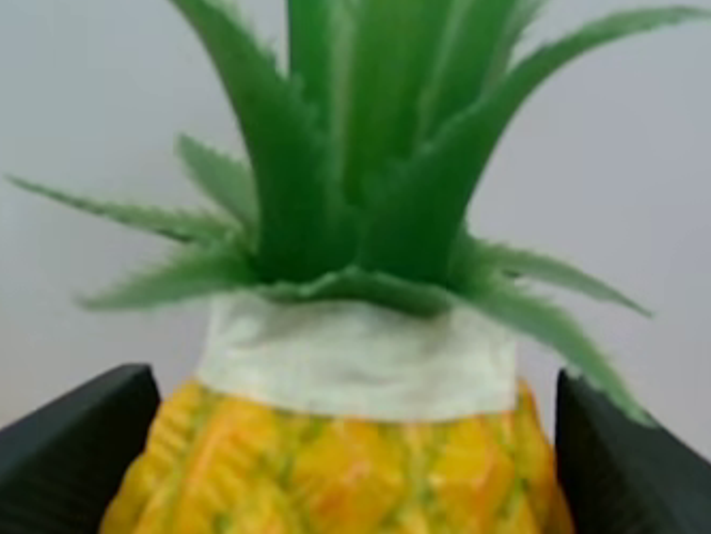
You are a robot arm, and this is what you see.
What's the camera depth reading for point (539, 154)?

31.4 cm

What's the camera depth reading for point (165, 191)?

35.9 cm

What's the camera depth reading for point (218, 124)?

33.1 cm

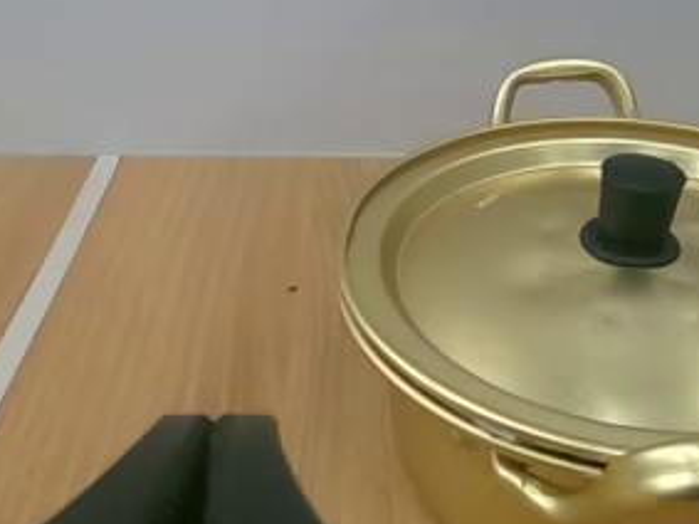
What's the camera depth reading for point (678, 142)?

33.5 cm

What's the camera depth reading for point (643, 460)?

20.5 cm

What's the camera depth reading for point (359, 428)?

32.5 cm

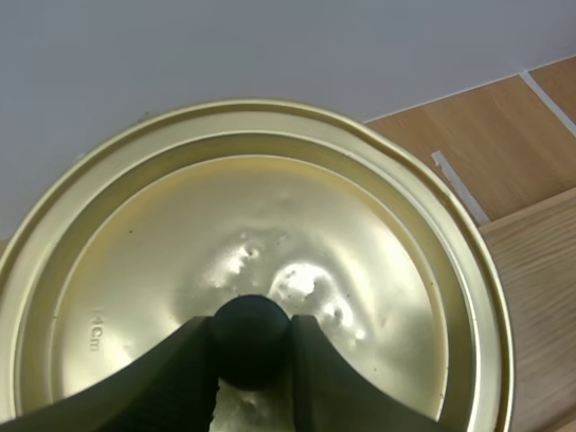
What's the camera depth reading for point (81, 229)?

14.0 cm

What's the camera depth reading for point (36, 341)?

13.1 cm

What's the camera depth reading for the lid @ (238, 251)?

14.1 cm

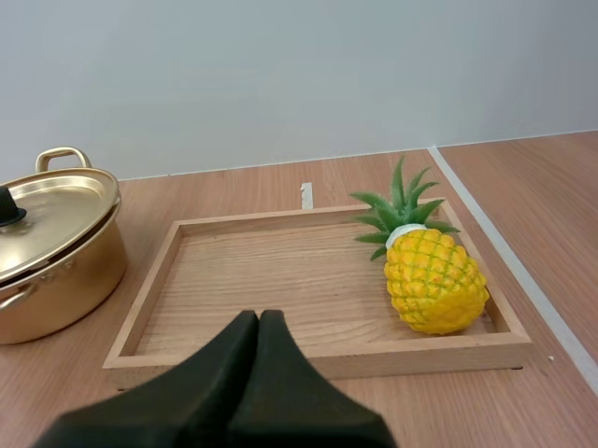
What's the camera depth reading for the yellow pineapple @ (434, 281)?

20.5 cm

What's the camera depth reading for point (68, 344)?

27.3 cm

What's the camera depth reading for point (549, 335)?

23.5 cm

